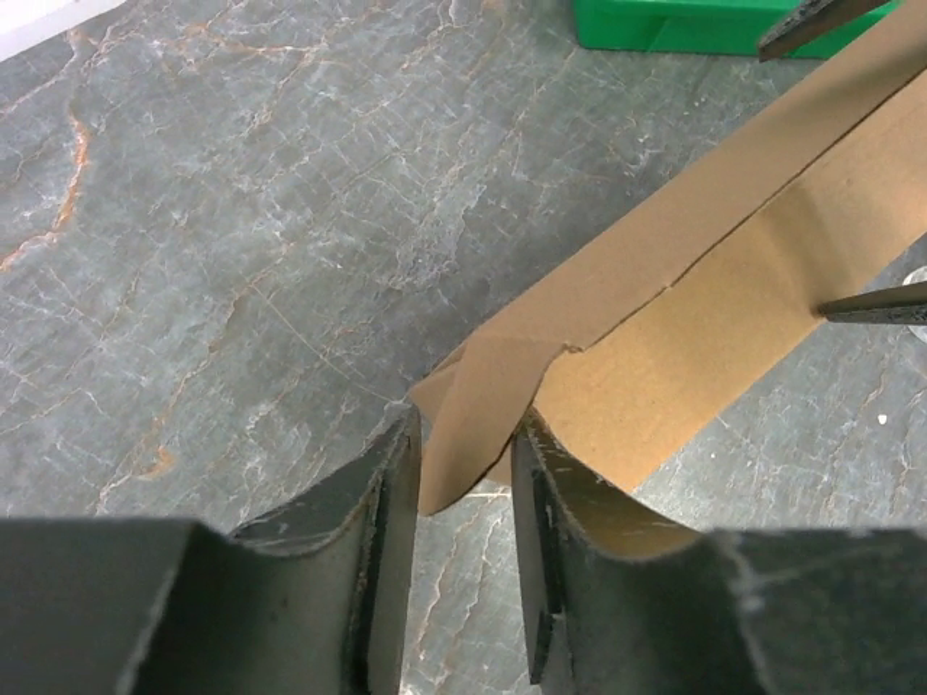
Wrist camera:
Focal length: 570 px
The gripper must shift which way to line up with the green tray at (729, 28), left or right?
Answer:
right
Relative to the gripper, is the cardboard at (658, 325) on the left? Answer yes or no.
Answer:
no
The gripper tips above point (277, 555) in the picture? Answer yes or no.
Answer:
yes
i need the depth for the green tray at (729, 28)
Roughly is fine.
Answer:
0.41 meters
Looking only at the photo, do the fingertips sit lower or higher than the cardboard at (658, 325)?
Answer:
lower
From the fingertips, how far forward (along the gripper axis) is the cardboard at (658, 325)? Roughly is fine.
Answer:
0.04 meters
